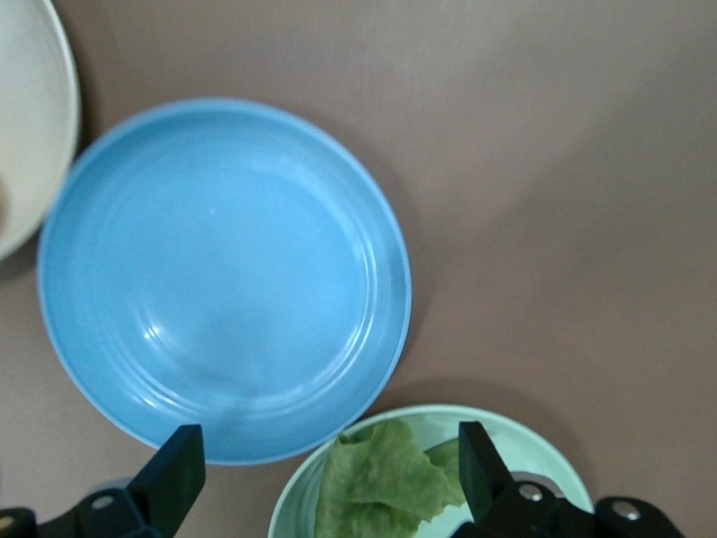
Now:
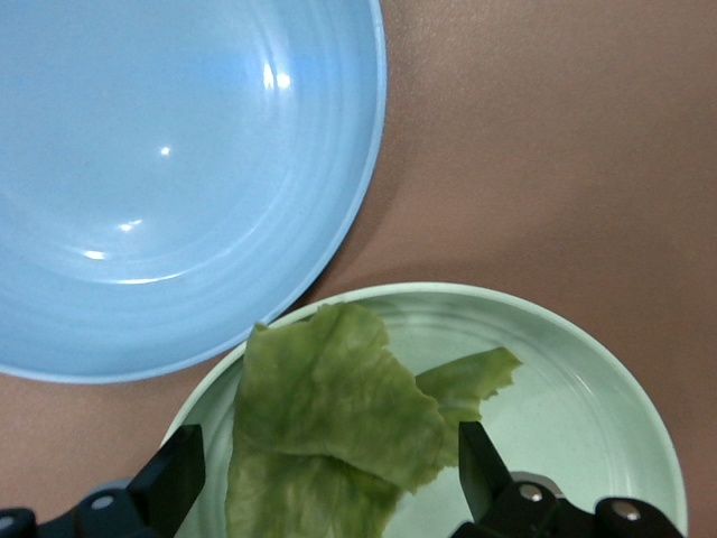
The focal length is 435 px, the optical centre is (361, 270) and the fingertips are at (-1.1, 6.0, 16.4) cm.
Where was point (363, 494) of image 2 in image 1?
[398, 522]
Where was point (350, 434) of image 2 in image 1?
[391, 490]
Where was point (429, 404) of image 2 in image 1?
[438, 470]
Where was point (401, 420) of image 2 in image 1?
[421, 481]
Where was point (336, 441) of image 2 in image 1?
[382, 495]
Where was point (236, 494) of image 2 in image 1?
[323, 526]
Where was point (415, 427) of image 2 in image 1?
[429, 484]
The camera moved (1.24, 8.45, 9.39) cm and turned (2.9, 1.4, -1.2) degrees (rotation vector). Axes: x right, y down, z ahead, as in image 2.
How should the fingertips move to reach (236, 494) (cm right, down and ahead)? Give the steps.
Same point in image 1: (323, 526)
Lens distortion: small
Without the rotation = (323, 526) rotated by (-2.9, -1.4, 1.2) degrees = (305, 556)
Shift in x = 305 - 236 = 69 px
Pixels from centre = 305 - 361 = -56 px
Depth = (focal length · move right - pixels from centre · move ahead) / shift = (435 · 1.24 - (-56) · 9.39) / 69 = (539.4 - (-525.84)) / 69 = 1065.24 / 69 = 15.4 cm
Right of the camera = (x - centre x) · depth / focal length = (236 - 361) · 15.4 / 435 = -4.4 cm
Down from the camera = (y - centre y) · depth / focal length = (494 - 270) · 15.4 / 435 = 7.9 cm
From the fingertips = (right, down, depth) - fingertips = (-4.4, 7.9, 15.4) - (-1.1, 6.0, 16.4) = (-3.3, 1.9, -1.0) cm
Between the fingers? no
